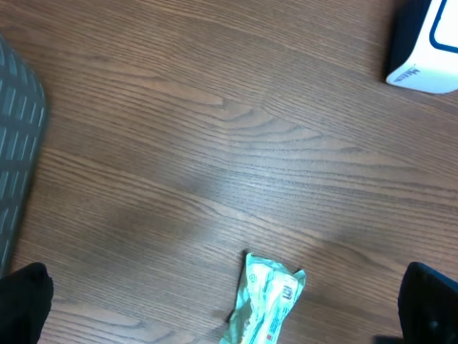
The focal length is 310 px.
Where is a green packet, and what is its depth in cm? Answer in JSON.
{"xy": [269, 286], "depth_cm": 35.1}
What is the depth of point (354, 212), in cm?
38.9
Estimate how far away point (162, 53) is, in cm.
37.5
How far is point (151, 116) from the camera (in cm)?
37.3
